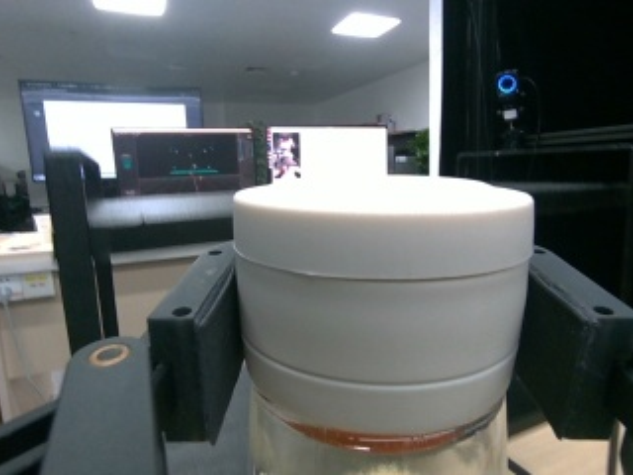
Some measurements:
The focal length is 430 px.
(1) Pick the farther one: point 283,406 or point 297,95.
Solution: point 297,95
(2) Quick one: point 196,373 or point 333,159, which is farther out from the camera?
Solution: point 333,159
(3) How far does the camera sit from point 38,333 in cm? Digits only.
Solution: 130.2
(4) Tell me the distance from the viewpoint to point 463,436. Answer in cm. Digits only.
Solution: 7.2
(5) Estimate the distance from the camera to point 305,222. Answer in cm. Digits only.
Solution: 6.5
(6) how far is it point 463,436 to point 297,95
Answer in cm. Digits only.
Solution: 608.9
